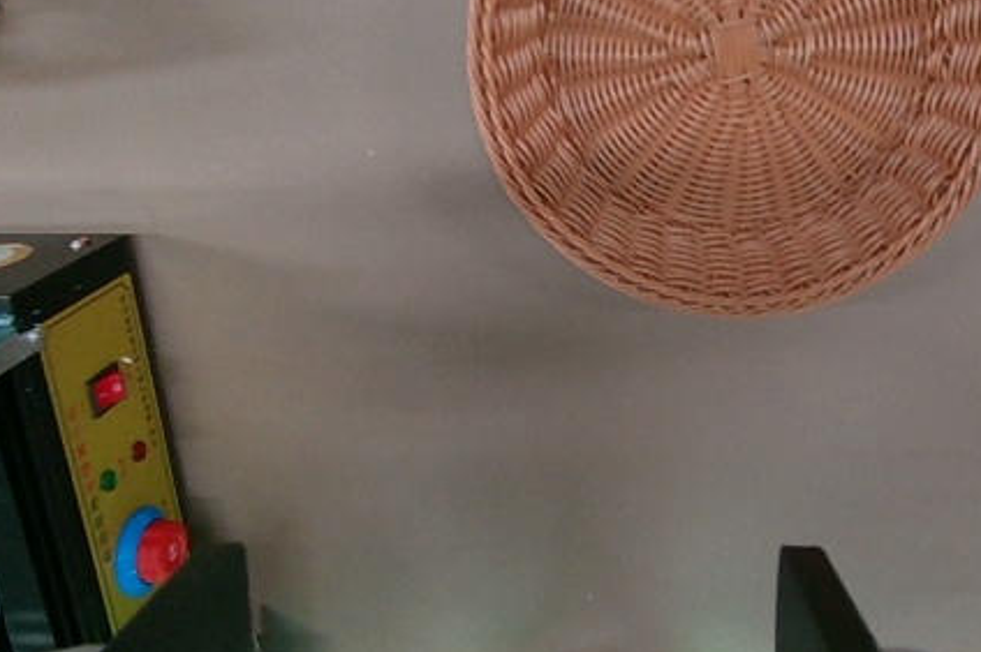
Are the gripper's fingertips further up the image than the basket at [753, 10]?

No.

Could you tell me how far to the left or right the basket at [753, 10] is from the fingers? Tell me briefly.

That's 10.7 cm right.

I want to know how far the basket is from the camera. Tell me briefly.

Its depth is about 50.1 cm.

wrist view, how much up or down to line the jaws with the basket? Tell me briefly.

Roughly 14.0 cm up.

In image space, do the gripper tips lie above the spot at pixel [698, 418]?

No.

